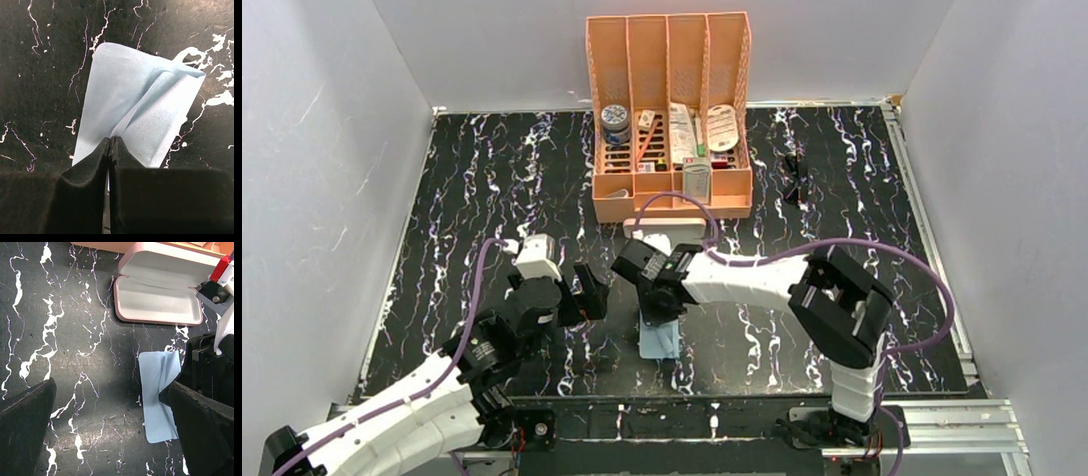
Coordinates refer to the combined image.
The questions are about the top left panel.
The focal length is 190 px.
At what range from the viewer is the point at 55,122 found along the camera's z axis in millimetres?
157

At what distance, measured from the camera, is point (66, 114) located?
0.500 ft

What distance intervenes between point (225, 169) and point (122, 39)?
0.441 feet

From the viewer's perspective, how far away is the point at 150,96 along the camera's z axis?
0.436ft

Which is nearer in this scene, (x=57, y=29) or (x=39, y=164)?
(x=57, y=29)

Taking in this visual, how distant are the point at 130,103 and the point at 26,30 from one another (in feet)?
0.272

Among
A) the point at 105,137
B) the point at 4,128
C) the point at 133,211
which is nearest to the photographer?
the point at 133,211

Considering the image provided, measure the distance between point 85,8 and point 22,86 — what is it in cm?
7.4

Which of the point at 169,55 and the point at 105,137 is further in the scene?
the point at 105,137

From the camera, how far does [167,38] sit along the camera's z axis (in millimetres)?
115

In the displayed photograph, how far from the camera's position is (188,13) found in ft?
0.350

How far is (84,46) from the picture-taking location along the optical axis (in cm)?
12.4

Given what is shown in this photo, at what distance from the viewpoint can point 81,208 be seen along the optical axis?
45 mm

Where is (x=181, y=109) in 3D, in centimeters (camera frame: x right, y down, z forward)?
(4.5, -0.5, 13.4)

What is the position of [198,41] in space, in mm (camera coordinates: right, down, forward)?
(49, -45, 113)

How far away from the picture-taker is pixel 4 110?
0.159 metres

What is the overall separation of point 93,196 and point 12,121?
0.141 metres
